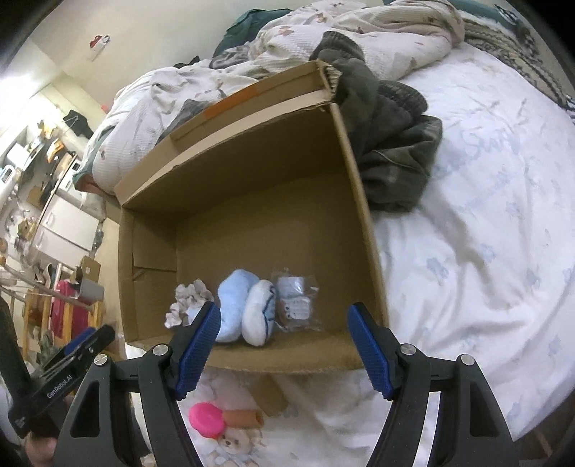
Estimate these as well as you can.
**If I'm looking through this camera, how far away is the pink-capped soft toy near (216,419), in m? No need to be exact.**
Approximately 0.20 meters

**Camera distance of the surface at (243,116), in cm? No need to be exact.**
Approximately 30 centimeters

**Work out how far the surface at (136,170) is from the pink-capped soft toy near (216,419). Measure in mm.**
Approximately 359 millimeters

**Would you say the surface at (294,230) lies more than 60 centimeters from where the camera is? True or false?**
False

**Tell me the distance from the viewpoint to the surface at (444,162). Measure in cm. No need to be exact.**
Approximately 22 centimeters

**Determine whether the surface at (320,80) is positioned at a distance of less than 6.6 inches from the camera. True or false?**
False

